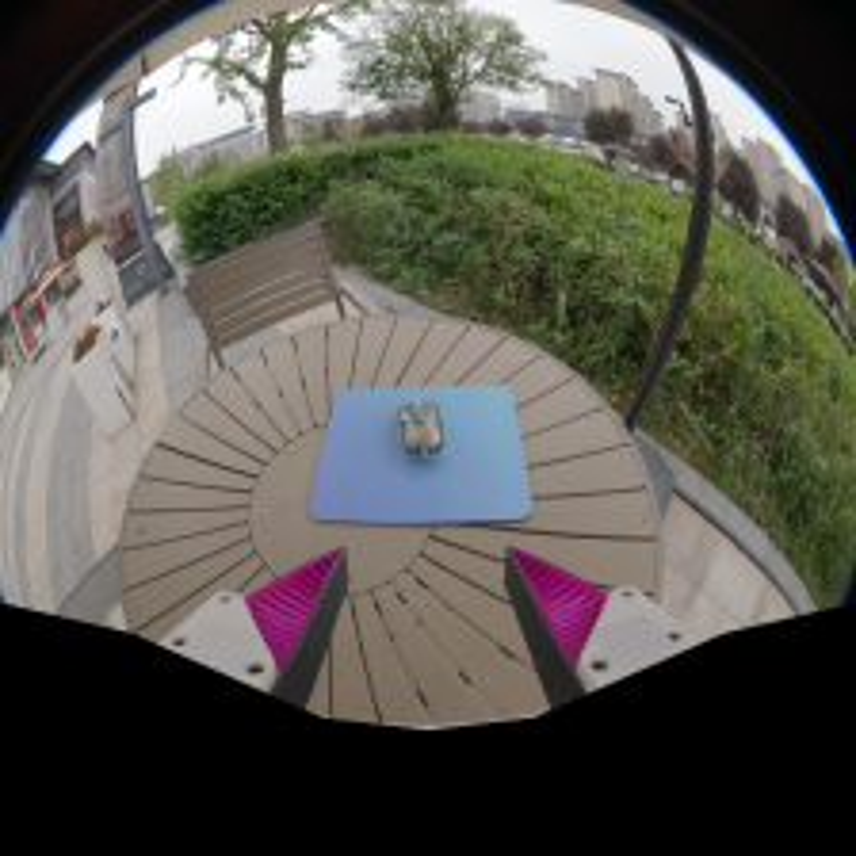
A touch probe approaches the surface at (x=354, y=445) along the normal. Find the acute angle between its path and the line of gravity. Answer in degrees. 1 deg
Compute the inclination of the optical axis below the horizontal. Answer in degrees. 51 deg
